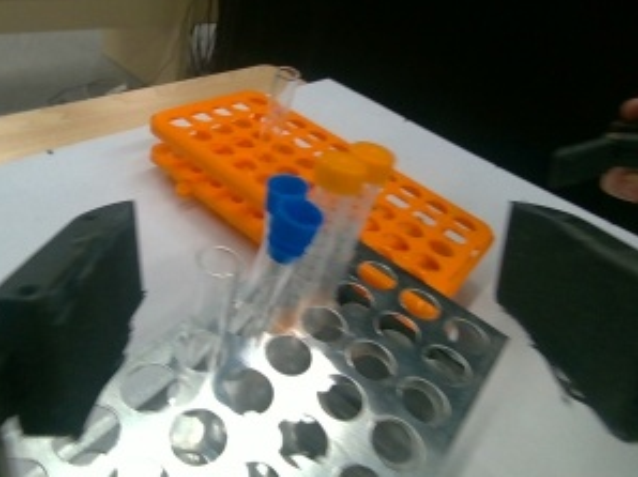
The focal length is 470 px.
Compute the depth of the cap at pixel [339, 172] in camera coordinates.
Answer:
183 mm, roughly.
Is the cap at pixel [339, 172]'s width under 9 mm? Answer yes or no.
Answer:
No.
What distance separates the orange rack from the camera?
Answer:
318 mm.
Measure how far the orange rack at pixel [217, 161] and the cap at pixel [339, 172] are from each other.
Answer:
Best guess: 151 mm.
